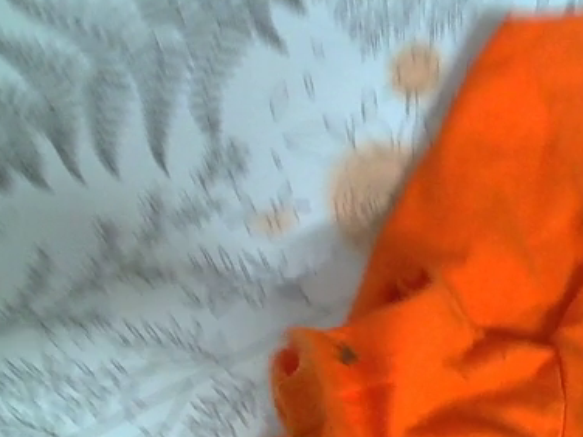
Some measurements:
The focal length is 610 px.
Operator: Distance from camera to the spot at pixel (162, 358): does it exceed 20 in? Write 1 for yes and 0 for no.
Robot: 0
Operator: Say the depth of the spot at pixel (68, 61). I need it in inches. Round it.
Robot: 9
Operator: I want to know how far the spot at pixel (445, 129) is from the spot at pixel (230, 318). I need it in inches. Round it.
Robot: 4
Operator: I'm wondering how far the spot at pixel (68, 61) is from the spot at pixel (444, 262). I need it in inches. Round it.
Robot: 6
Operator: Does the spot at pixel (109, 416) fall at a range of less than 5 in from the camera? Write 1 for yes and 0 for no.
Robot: 0
